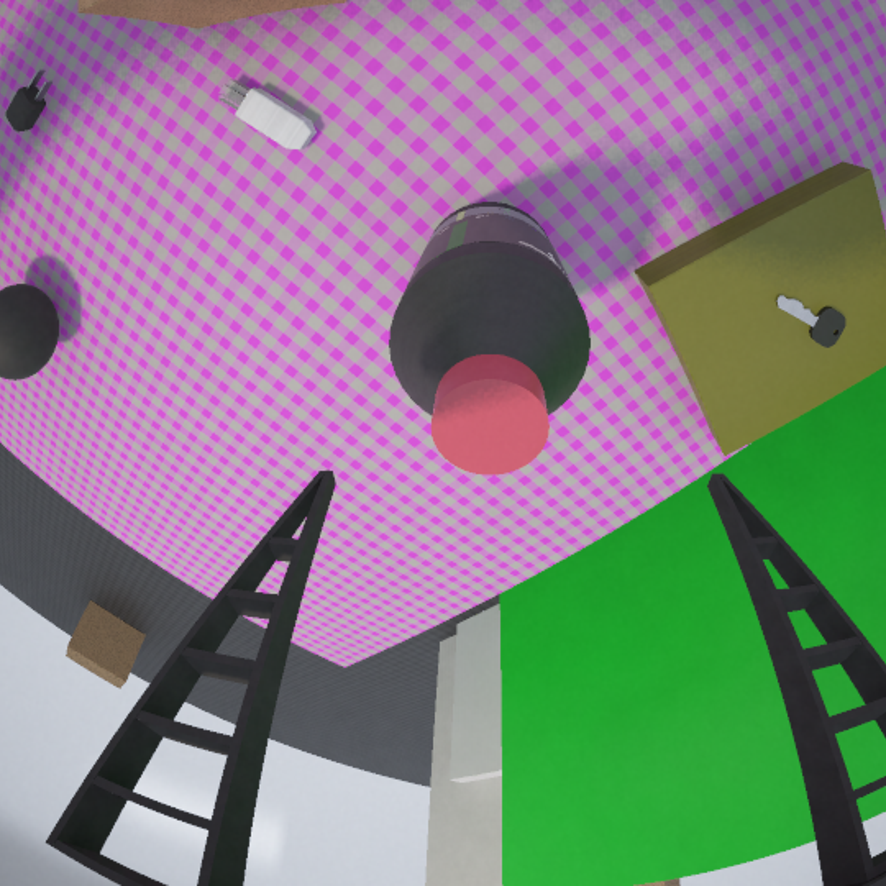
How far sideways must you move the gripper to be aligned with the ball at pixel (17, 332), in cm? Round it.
30 centimeters to the left
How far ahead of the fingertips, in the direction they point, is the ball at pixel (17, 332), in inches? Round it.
4 inches
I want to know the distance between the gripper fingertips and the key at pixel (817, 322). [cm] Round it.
22 centimeters
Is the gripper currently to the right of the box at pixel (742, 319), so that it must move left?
No
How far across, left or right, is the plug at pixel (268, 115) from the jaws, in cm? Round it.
11 centimeters to the left
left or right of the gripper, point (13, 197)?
Left
